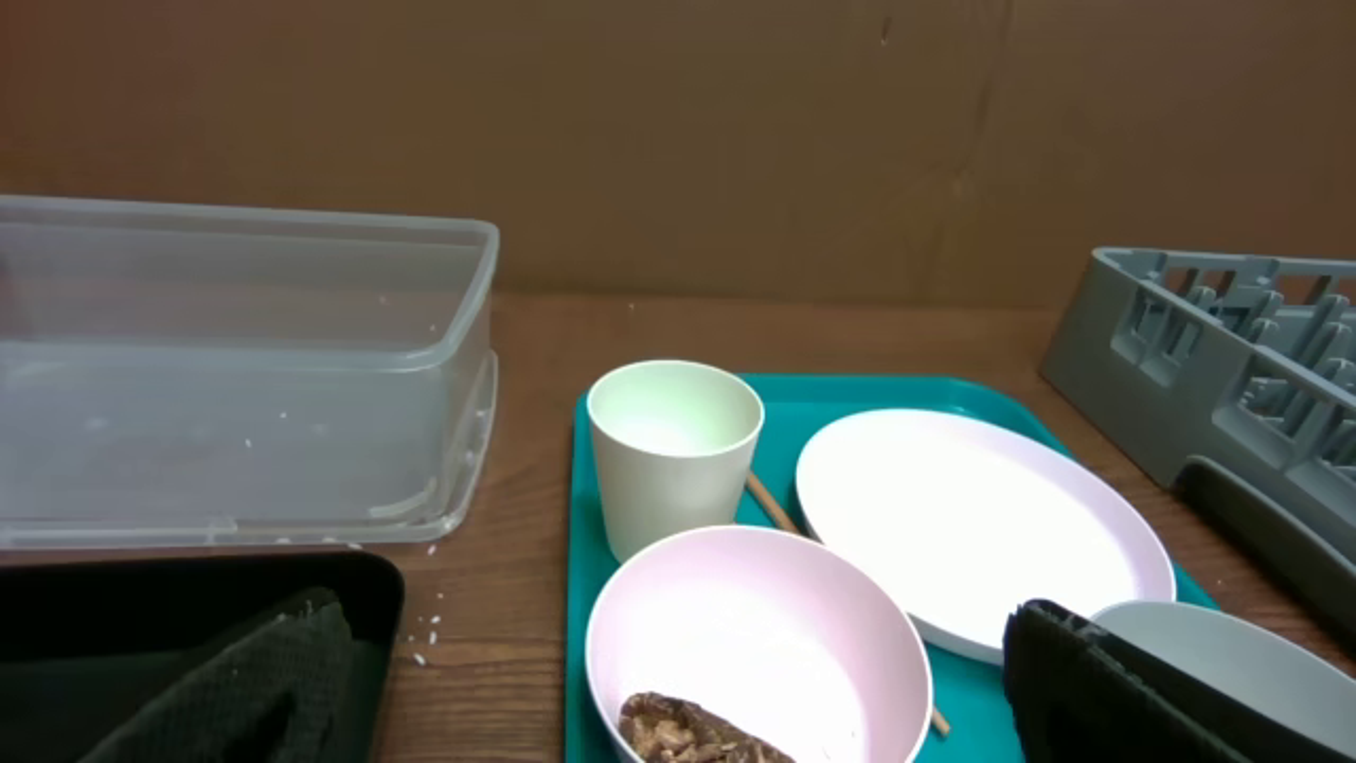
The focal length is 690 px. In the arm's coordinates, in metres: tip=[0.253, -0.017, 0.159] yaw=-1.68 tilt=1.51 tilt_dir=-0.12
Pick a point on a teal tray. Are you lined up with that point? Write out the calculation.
Teal tray: at (808, 401)
Where the gripper would land if lowered vertically: below the image
Offset right in the image ≈ 0.105 m
Offset up in the image ≈ 0.340 m
Image right, in the arm's axes = (cos(yaw), sin(yaw)) = (cos(-1.68), sin(-1.68)) = (-0.109, -0.994)
Image up, in the arm's axes = (-sin(yaw), cos(yaw)) = (0.994, -0.109)
Move = offset right × image right + offset up × image up = 0.105 × (-0.109, -0.994) + 0.340 × (0.994, -0.109) = (0.327, -0.141) m
Target = tip + move = (0.253, -0.017) + (0.327, -0.141) = (0.580, -0.158) m
Length of the move = √(0.327² + (-0.141)²) = 0.356 m
Lined up (within 0.02 m)? 0.356 ≥ 0.02, so no
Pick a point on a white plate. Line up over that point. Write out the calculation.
White plate: at (982, 526)
Where the gripper would land if lowered vertically: below the image
Offset right in the image ≈ 0.181 m
Offset up in the image ≈ 0.220 m
Image right, in the arm's axes = (cos(yaw), sin(yaw)) = (cos(-1.68), sin(-1.68)) = (-0.109, -0.994)
Image up, in the arm's axes = (-sin(yaw), cos(yaw)) = (0.994, -0.109)
Move = offset right × image right + offset up × image up = 0.181 × (-0.109, -0.994) + 0.220 × (0.994, -0.109) = (0.199, -0.204) m
Target = tip + move = (0.253, -0.017) + (0.199, -0.204) = (0.452, -0.221) m
Length of the move = √(0.199² + (-0.204)²) = 0.285 m
Lined up before the move (within 0.02 m)? 0.285 ≥ 0.02, so no
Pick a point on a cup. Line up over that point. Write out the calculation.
Cup: at (674, 412)
Where the gripper would land if lowered vertically: below the image
Offset right in the image ≈ 0.007 m
Offset up in the image ≈ 0.217 m
Image right, in the arm's axes = (cos(yaw), sin(yaw)) = (cos(-1.68), sin(-1.68)) = (-0.109, -0.994)
Image up, in the arm's axes = (-sin(yaw), cos(yaw)) = (0.994, -0.109)
Move = offset right × image right + offset up × image up = 0.007 × (-0.109, -0.994) + 0.217 × (0.994, -0.109) = (0.215, -0.031) m
Target = tip + move = (0.253, -0.017) + (0.215, -0.031) = (0.468, -0.048) m
Length of the move = √(0.215² + (-0.031)²) = 0.217 m
Lined up before the move (within 0.02 m)? 0.217 ≥ 0.02, so no
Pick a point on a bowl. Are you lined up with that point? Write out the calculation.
Bowl: at (742, 624)
Where the gripper would land if lowered vertically: below the image
Offset right in the image ≈ 0.042 m
Offset up in the image ≈ 0.134 m
Image right, in the arm's axes = (cos(yaw), sin(yaw)) = (cos(-1.68), sin(-1.68)) = (-0.109, -0.994)
Image up, in the arm's axes = (-sin(yaw), cos(yaw)) = (0.994, -0.109)
Move = offset right × image right + offset up × image up = 0.042 × (-0.109, -0.994) + 0.134 × (0.994, -0.109) = (0.129, -0.056) m
Target = tip + move = (0.253, -0.017) + (0.129, -0.056) = (0.382, -0.073) m
Length of the move = √(0.129² + (-0.056)²) = 0.141 m
Lined up (within 0.02 m)? 0.141 ≥ 0.02, so no
